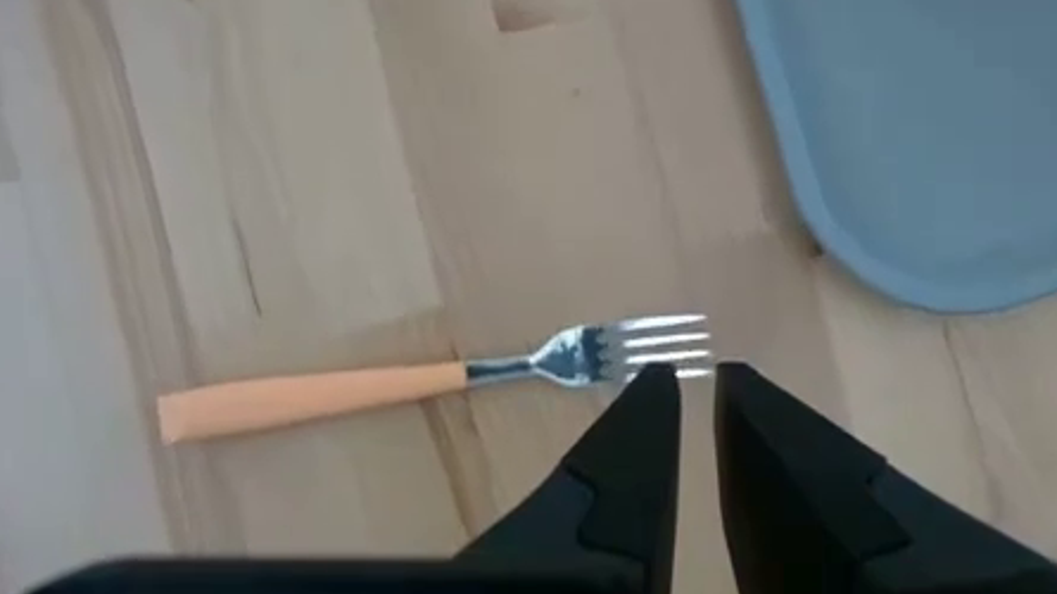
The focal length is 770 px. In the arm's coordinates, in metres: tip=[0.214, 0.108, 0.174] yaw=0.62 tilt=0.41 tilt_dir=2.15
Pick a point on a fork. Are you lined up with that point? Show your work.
Fork: pixel (587, 355)
Where the gripper would land: (653, 344)
Offset right in the image: about -0.025 m
Offset up in the image: about -0.004 m
Image right, in the arm's axes = (cos(yaw), sin(yaw)) = (cos(0.62), sin(0.62)) = (0.814, 0.581)
Image up, in the arm's axes = (-sin(yaw), cos(yaw)) = (-0.581, 0.814)
Move = offset right * image right + offset up * image up = -0.025 * (0.814, 0.581) + (-0.004) * (-0.581, 0.814) = (-0.018, -0.018) m
Goal = tip + move = (0.214, 0.108) + (-0.018, -0.018) = (0.196, 0.090) m
Distance to move = sqrt((-0.018)^2 + (-0.018)^2) = 0.025 m
Lined up (within 0.02 m)? 0.025 >= 0.02, so no
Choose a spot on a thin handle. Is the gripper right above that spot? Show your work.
Thin handle: pixel (264, 402)
Where the gripper would land: (653, 344)
Offset right in the image: about -0.142 m
Offset up in the image: about -0.022 m
Image right, in the arm's axes = (cos(yaw), sin(yaw)) = (cos(0.62), sin(0.62)) = (0.814, 0.581)
Image up, in the arm's axes = (-sin(yaw), cos(yaw)) = (-0.581, 0.814)
Move = offset right * image right + offset up * image up = -0.142 * (0.814, 0.581) + (-0.022) * (-0.581, 0.814) = (-0.103, -0.100) m
Goal = tip + move = (0.214, 0.108) + (-0.103, -0.100) = (0.111, 0.008) m
Distance to move = sqrt((-0.103)^2 + (-0.100)^2) = 0.144 m
Lined up (within 0.02 m)? 0.144 >= 0.02, so no
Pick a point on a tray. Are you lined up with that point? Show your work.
Tray: pixel (1055, 110)
Where the gripper would land: (653, 344)
Offset right in the image: about 0.164 m
Offset up in the image: about 0.094 m
Image right, in the arm's axes = (cos(yaw), sin(yaw)) = (cos(0.62), sin(0.62)) = (0.814, 0.581)
Image up, in the arm's axes = (-sin(yaw), cos(yaw)) = (-0.581, 0.814)
Move = offset right * image right + offset up * image up = 0.164 * (0.814, 0.581) + 0.094 * (-0.581, 0.814) = (0.079, 0.172) m
Goal = tip + move = (0.214, 0.108) + (0.079, 0.172) = (0.293, 0.280) m
Distance to move = sqrt(0.079^2 + 0.172^2) = 0.189 m
Lined up (within 0.02 m)? 0.189 >= 0.02, so no
